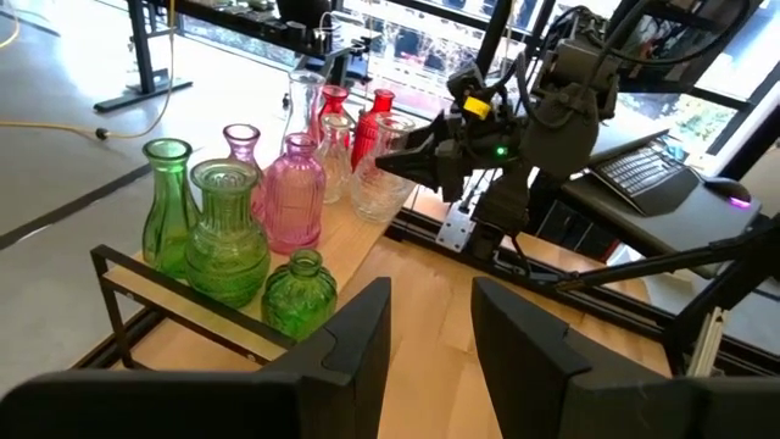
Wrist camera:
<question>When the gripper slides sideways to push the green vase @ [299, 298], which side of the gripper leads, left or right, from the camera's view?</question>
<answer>left</answer>
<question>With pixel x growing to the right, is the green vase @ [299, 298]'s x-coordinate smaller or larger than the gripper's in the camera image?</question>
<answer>smaller</answer>
